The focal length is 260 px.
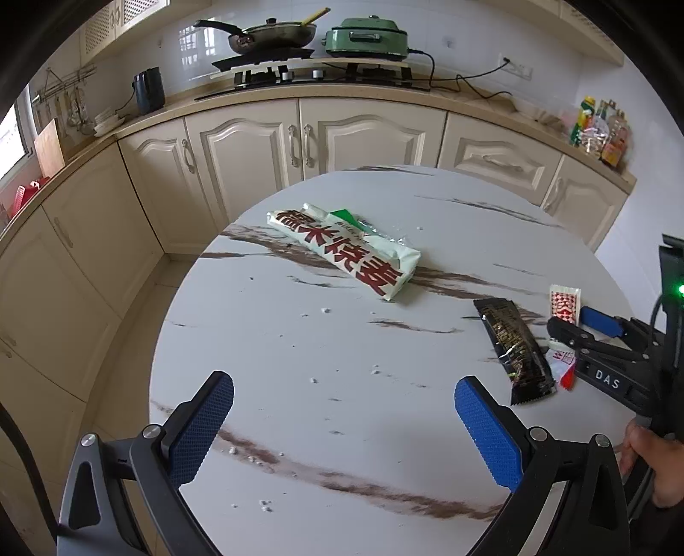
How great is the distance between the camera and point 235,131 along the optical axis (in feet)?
2.251

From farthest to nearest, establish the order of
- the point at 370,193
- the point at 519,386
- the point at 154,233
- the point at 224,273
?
the point at 154,233 > the point at 370,193 > the point at 224,273 > the point at 519,386

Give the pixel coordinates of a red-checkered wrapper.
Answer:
[564,301]

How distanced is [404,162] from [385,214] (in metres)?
0.546

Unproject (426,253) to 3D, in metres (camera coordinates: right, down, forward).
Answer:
(0.082, -0.045, 0.244)

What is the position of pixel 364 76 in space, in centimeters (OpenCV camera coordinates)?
(8.8, -79.3, 70.4)

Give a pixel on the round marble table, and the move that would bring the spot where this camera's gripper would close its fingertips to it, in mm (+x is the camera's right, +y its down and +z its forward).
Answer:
(299, 364), offset (-26, 6, 44)

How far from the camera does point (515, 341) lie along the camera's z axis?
0.588 ft

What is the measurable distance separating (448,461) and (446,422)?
0.084 ft

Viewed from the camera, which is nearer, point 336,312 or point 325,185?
point 336,312

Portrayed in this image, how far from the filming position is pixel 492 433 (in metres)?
0.075

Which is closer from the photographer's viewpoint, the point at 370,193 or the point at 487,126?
the point at 370,193

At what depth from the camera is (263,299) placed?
208mm

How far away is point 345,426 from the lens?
0.149 meters

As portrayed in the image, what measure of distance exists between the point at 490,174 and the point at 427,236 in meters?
0.633

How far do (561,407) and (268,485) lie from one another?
0.214 meters

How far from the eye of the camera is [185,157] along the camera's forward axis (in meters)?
0.765

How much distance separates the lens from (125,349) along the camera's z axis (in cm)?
90.3

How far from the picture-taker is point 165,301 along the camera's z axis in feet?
3.542
